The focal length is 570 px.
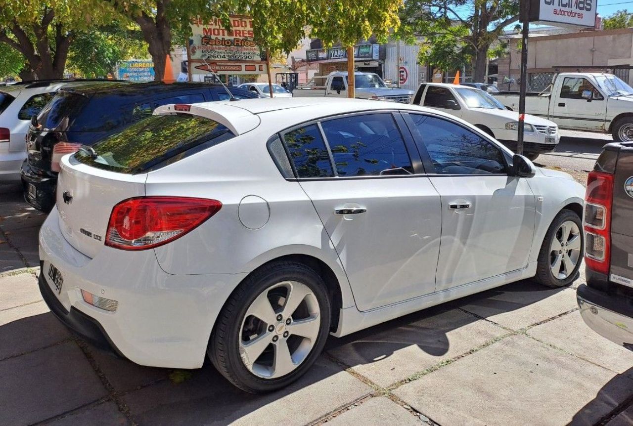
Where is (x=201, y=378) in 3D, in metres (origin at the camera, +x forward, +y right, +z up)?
(3.47, -0.70, -1.00)

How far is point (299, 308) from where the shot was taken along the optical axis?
11.0ft

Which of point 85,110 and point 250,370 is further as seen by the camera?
point 85,110

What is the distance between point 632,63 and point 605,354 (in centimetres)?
2871

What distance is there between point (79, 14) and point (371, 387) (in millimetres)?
8012

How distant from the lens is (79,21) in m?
9.52

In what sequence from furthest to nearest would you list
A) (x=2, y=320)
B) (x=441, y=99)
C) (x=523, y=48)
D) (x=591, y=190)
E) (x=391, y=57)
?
(x=391, y=57), (x=441, y=99), (x=523, y=48), (x=2, y=320), (x=591, y=190)

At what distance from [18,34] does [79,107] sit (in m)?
10.6

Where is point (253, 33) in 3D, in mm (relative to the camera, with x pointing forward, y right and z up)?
(10844, -1192, 3398)

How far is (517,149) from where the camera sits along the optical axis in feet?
27.8

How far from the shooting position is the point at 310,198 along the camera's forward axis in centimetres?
326

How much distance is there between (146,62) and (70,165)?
158 ft

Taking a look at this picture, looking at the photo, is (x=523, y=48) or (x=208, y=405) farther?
(x=523, y=48)

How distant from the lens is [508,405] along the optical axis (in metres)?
3.18

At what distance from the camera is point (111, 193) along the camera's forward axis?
3.01 metres

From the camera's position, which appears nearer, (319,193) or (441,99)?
(319,193)

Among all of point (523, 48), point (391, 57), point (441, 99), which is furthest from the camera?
point (391, 57)

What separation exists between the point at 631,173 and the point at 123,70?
49966 millimetres

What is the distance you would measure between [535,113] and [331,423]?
15.5m

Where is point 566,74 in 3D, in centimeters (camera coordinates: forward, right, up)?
(1585, 691, 383)

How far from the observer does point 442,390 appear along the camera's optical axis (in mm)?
3334

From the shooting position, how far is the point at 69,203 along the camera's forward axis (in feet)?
11.2

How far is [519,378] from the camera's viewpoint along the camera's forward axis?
3467 millimetres
